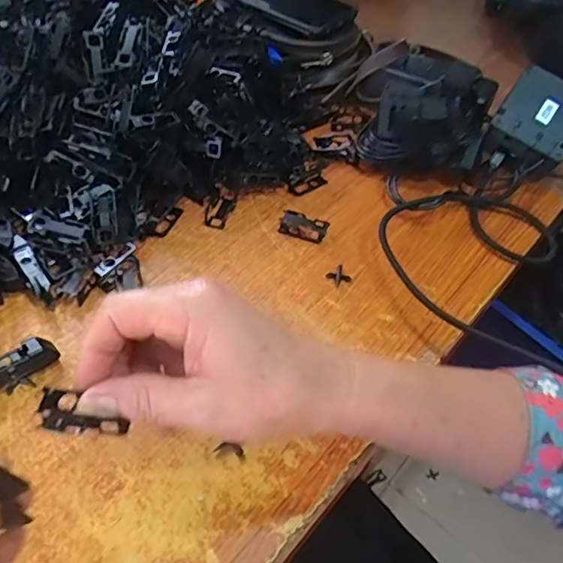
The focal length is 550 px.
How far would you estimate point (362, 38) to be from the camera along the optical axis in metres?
0.640

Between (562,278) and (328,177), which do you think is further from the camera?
(562,278)

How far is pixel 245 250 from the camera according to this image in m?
0.446

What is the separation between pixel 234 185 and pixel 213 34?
0.610 feet

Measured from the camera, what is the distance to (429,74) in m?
0.563

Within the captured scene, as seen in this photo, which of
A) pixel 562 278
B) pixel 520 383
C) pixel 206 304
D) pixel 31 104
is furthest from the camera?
pixel 562 278

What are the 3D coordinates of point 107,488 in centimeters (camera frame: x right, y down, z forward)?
(-9.8, 11.7, 31.0)

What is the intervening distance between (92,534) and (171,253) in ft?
0.704

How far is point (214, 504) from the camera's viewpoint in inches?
12.15

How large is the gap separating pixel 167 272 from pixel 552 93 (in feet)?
1.268

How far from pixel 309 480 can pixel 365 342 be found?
11.2 cm

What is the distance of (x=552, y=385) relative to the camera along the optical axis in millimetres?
308

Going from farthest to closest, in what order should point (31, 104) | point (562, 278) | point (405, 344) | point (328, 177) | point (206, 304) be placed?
point (562, 278) → point (328, 177) → point (31, 104) → point (405, 344) → point (206, 304)

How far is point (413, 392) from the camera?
270 millimetres

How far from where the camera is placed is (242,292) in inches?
16.39

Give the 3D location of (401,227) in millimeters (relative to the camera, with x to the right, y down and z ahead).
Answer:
(105, -47, 478)

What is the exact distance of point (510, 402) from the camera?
0.293m

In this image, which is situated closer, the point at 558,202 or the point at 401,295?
the point at 401,295

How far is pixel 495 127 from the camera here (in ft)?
1.655

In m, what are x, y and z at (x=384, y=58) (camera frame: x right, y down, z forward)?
(0.107, -0.231, 0.567)

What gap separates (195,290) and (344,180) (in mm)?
298

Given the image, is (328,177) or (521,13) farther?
(521,13)

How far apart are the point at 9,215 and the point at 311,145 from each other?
0.280 meters
